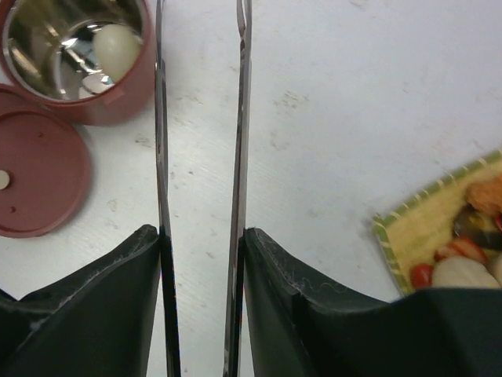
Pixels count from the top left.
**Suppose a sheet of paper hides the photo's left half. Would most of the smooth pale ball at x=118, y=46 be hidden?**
yes

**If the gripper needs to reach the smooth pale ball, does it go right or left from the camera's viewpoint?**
left

